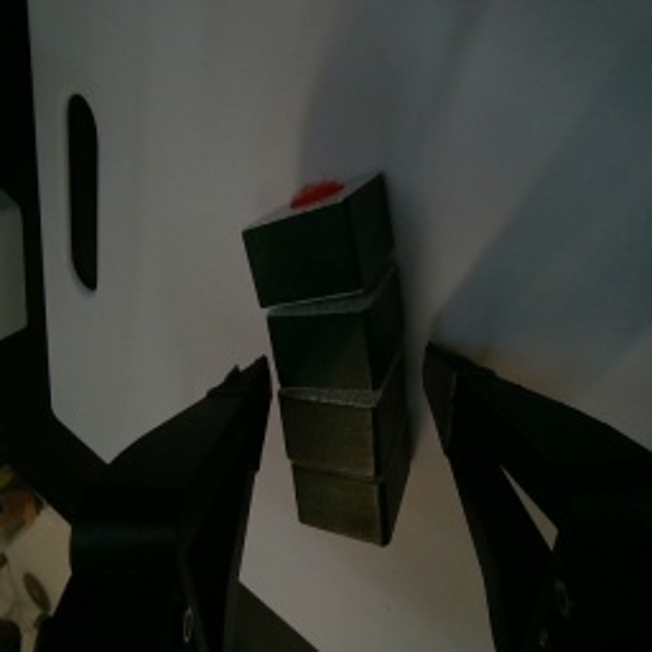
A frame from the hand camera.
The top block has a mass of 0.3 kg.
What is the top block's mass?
0.3 kg

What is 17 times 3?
51

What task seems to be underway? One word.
Stacking

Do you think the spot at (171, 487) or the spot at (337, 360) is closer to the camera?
the spot at (171, 487)

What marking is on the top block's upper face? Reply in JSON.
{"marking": "patch", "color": "red"}

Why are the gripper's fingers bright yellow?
They aren't yellow; the gripper's fingers are black.

